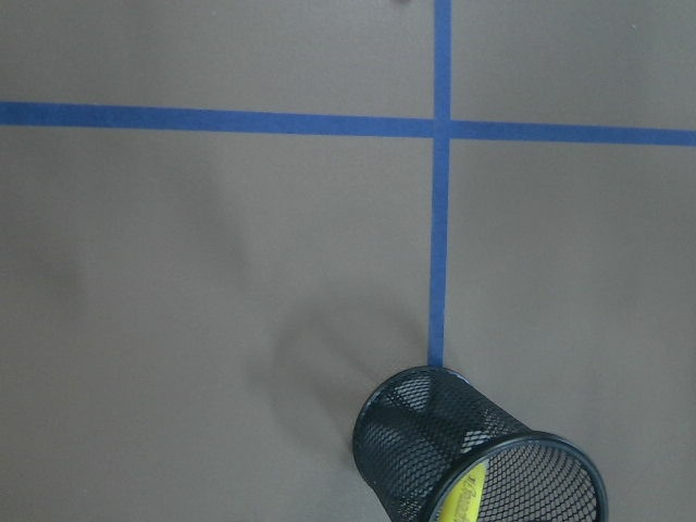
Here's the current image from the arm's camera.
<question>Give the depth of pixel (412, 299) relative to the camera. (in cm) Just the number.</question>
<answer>28.5</answer>
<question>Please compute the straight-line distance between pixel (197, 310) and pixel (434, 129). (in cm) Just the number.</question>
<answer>15.8</answer>
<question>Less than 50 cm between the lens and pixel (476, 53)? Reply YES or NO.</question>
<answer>YES</answer>
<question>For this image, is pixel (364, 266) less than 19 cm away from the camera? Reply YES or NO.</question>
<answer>NO</answer>
